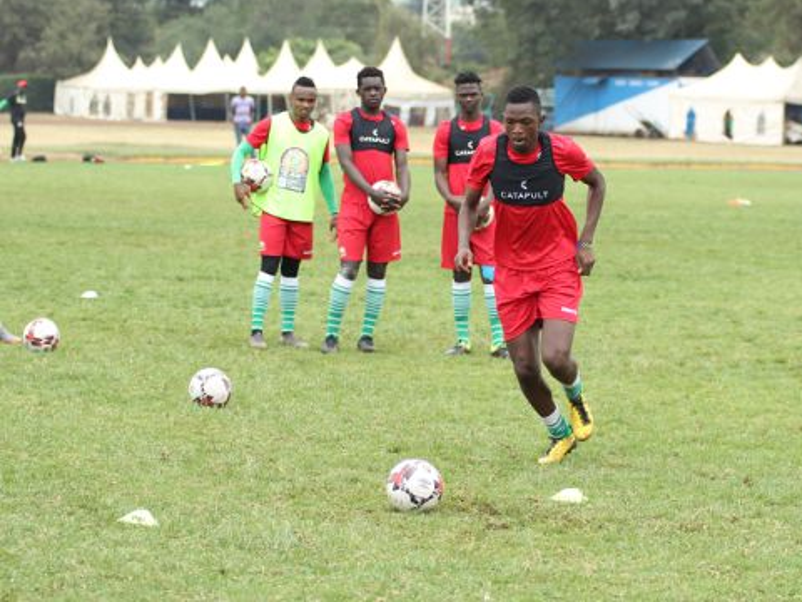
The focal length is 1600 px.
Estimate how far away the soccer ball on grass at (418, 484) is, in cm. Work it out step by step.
Opposite edges: (385, 484), (444, 484)
Real size parallel to the image plane ≈ 29.2 cm
Apparent size = 444 - 385 = 59 px
Depth = focal length × real size / apparent size = 1600 × 29.2 / 59 = 791.9 cm
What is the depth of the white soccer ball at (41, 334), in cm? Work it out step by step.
Opposite edges: (22, 334), (60, 334)
Real size parallel to the image plane ≈ 29.5 cm
Apparent size = 60 - 22 = 38 px
Depth = focal length × real size / apparent size = 1600 × 29.5 / 38 = 1242.1 cm
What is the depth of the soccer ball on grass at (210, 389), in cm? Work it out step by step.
Opposite edges: (188, 387), (232, 387)
Real size parallel to the image plane ≈ 29.1 cm
Apparent size = 232 - 188 = 44 px
Depth = focal length × real size / apparent size = 1600 × 29.1 / 44 = 1058.2 cm
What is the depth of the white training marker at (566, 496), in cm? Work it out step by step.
Opposite edges: (550, 498), (587, 498)
Real size parallel to the image plane ≈ 19.3 cm
Apparent size = 587 - 550 = 37 px
Depth = focal length × real size / apparent size = 1600 × 19.3 / 37 = 834.6 cm
